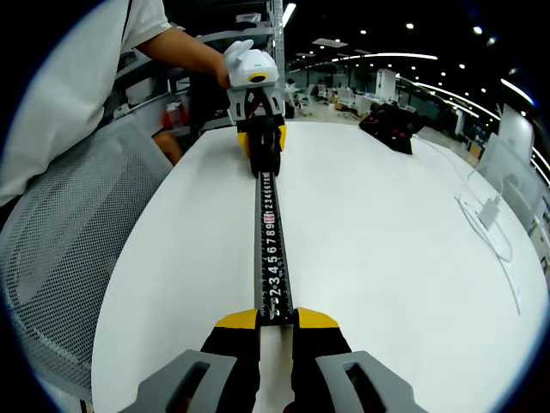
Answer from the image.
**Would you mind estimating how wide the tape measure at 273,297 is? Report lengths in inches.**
1.0 inches.

